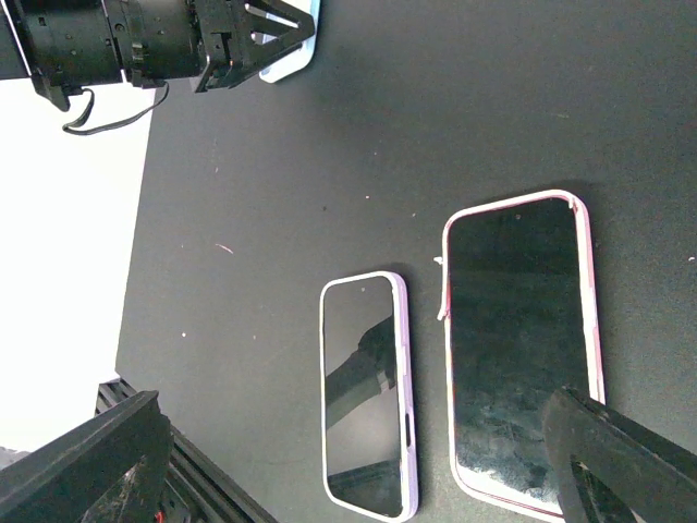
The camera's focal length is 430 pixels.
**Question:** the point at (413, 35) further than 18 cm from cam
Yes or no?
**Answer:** yes

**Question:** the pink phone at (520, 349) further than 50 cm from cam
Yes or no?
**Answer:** no

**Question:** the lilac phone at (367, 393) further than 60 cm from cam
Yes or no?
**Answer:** no

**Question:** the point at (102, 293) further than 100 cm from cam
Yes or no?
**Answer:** no

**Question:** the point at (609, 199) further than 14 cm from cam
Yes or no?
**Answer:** yes

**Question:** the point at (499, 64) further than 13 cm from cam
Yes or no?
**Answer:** yes

